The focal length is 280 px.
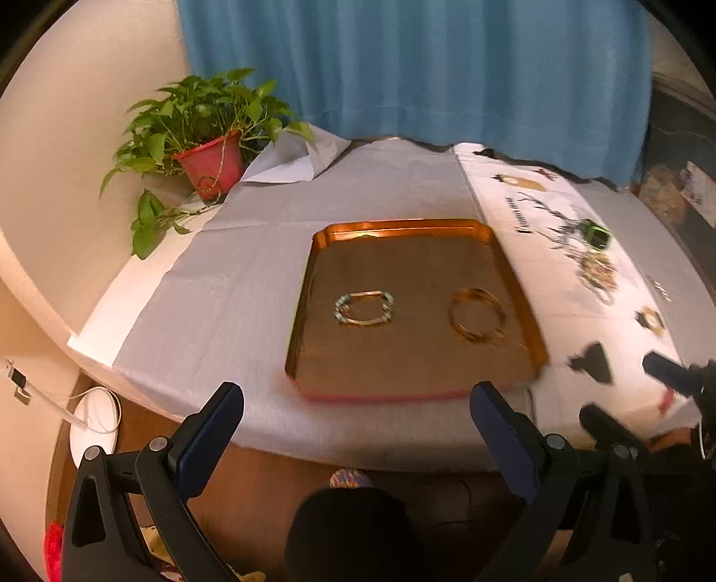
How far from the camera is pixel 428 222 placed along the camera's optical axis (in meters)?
0.375

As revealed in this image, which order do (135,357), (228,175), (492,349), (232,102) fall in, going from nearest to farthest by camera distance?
(492,349) < (135,357) < (232,102) < (228,175)

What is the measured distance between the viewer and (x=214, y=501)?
56.6 centimetres

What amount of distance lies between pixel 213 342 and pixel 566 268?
0.479m

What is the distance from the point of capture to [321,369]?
0.255m

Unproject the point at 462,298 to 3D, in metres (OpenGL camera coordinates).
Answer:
(0.120, 0.006, -0.295)

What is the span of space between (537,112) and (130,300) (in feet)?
3.089

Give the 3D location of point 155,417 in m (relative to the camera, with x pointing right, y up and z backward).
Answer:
(-0.715, -0.403, -0.732)

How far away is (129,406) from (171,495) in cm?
115.7

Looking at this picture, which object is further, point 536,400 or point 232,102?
point 232,102

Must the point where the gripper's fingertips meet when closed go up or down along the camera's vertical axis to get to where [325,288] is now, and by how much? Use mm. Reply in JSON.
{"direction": "up", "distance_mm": 53}

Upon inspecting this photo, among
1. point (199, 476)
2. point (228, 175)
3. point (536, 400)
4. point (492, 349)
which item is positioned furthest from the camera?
point (228, 175)

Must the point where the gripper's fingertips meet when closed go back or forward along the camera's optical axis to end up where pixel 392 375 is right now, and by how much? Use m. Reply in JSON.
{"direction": "forward", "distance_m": 0.114}

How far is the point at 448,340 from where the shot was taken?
0.263 m

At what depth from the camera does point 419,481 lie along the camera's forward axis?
0.583 metres

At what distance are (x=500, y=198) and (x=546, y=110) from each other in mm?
326

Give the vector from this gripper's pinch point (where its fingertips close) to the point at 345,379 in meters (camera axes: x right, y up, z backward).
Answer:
(-0.010, -0.035, -0.115)

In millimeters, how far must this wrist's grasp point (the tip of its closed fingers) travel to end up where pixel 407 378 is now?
125

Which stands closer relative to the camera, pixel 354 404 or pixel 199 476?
pixel 199 476

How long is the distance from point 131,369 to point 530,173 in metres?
0.886

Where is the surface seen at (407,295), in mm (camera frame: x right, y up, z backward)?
(58, 10, -306)

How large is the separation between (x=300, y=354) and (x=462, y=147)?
0.685 meters

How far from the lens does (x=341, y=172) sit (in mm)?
554

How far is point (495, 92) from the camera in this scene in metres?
0.458

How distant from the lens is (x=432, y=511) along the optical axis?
0.526 metres

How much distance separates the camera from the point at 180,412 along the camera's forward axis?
10.54 inches
